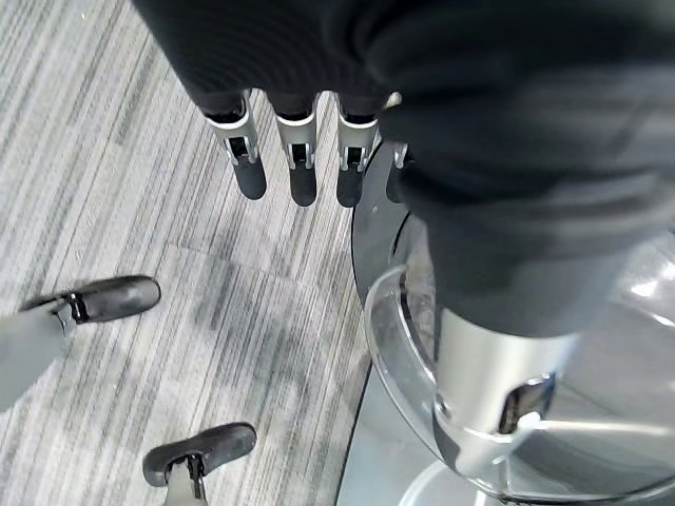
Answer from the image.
What's the depth of the surface at (332, 224) in this frame? (in cm) Tell me briefly.
Answer:
Relative to the camera, the surface at (332, 224) sits at a depth of 67.6 cm.
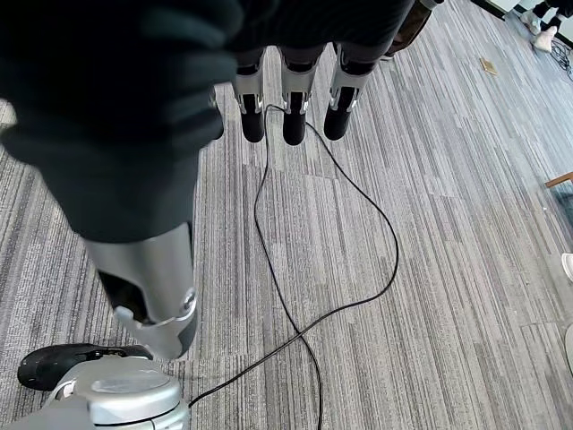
What's the depth of the surface at (278, 341) in this frame? (in cm) Tell me briefly.
Answer:
Relative to the camera, the surface at (278, 341) sits at a depth of 61.0 cm.
